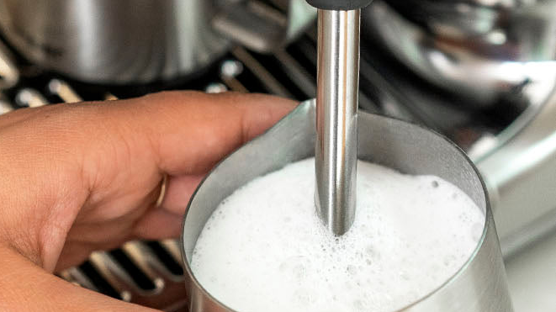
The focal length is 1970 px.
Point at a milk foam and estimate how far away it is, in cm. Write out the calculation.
Location: (323, 265)
Opposite edges: (192, 262), (483, 227)
Span in the image = √((483 − 192)² + (262 − 227)²) = 293 px
Physical span ≈ 7.4 cm
Depth = focal length × physical span / span in the image = 1970 × 7.4 / 293 = 49.8 cm
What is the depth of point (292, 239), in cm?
50.4
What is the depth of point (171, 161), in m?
0.594
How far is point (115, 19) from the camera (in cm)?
63.2
